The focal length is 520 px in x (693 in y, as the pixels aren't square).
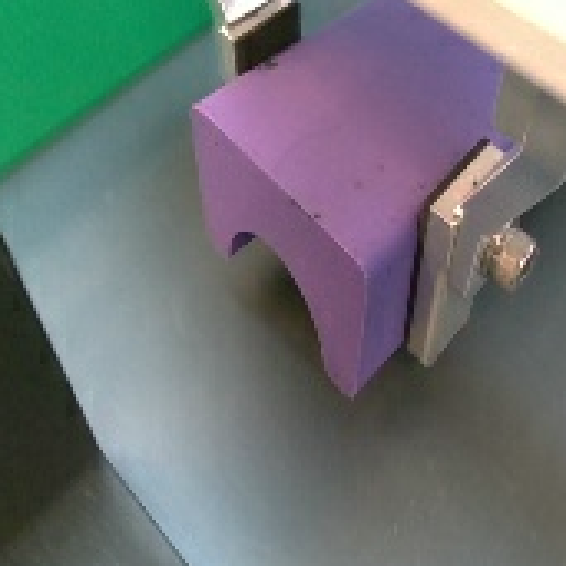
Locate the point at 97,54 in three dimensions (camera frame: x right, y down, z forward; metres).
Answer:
(-0.071, -0.065, 0.208)

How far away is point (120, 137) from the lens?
20.7 centimetres

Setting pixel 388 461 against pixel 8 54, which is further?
pixel 8 54

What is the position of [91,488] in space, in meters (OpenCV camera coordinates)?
(-0.046, 0.037, 0.124)

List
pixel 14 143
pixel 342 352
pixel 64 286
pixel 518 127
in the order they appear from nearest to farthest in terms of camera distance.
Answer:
1. pixel 518 127
2. pixel 342 352
3. pixel 64 286
4. pixel 14 143

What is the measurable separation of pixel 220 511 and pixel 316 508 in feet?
0.079

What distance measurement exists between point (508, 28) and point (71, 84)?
175 millimetres

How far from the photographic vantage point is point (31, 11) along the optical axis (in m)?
0.184

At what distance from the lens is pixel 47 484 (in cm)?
11.9

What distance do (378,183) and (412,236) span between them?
0.039 ft

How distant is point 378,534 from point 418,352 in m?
0.035

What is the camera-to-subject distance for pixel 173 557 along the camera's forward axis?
0.115 m

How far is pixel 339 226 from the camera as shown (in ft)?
0.355

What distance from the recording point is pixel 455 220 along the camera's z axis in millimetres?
102

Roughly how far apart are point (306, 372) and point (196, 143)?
0.056 m

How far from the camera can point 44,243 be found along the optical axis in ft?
0.582

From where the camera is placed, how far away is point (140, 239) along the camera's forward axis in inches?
6.99

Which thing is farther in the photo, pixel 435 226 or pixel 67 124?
pixel 67 124

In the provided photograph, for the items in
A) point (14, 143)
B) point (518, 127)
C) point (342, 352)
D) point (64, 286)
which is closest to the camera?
point (518, 127)

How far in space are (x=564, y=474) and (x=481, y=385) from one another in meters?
0.028

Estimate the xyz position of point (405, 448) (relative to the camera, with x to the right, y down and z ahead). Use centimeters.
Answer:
(3.3, 3.3, 13.5)

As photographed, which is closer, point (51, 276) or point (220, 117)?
point (220, 117)

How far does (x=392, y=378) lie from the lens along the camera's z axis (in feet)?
0.480
